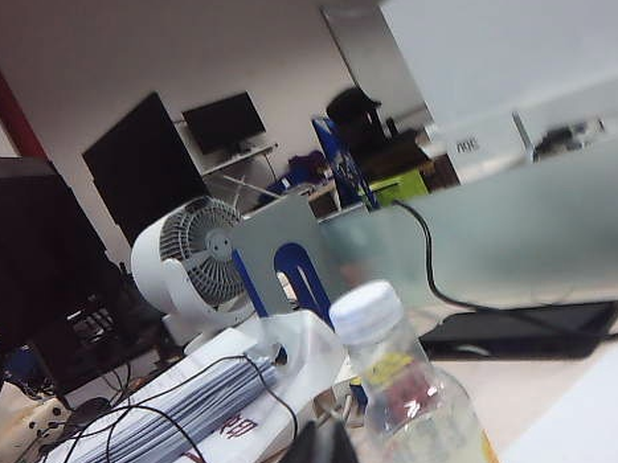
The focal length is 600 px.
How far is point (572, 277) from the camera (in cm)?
73.4
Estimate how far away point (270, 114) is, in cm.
463.6
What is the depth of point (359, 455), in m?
0.578
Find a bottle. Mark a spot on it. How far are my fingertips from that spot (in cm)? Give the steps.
Where the fingertips would meet: at (323, 428), depth ≈ 9.6 cm
Bottle: at (425, 421), depth ≈ 33.0 cm
Forward = object depth − fingertip depth = 33.0 − 9.6 = 23.4 cm
Right of the fingertips ≈ 3.4 cm
Down from the fingertips ≈ 8.7 cm
Total distance = √(forward² + right² + down²) = √(23.4² + 3.4² + 8.7²) = 25.2 cm
